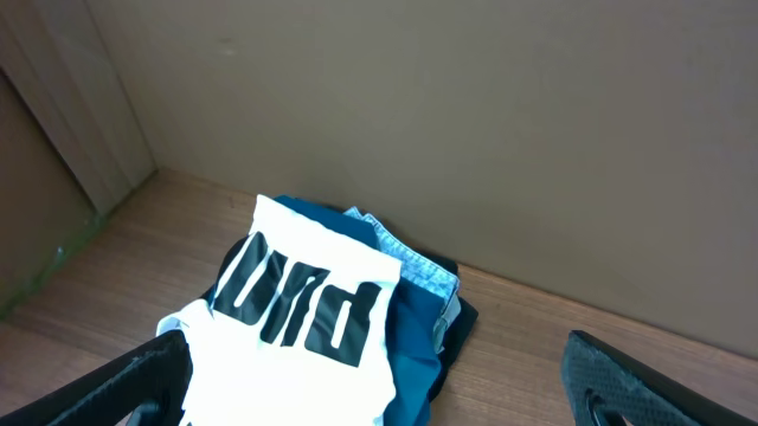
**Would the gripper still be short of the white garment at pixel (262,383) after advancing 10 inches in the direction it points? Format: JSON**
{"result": false}

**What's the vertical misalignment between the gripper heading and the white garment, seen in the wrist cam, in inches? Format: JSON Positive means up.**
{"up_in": -7.5}

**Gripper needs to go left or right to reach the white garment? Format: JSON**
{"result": "left"}

